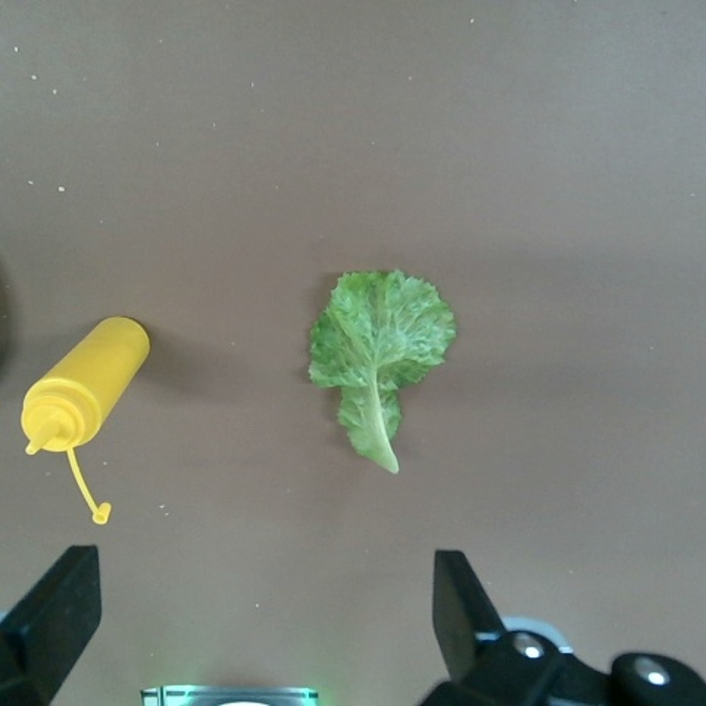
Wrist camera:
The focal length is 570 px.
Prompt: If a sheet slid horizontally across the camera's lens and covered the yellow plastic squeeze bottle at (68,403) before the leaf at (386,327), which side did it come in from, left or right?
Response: Left.

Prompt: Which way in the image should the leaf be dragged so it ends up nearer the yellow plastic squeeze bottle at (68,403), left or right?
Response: Left.

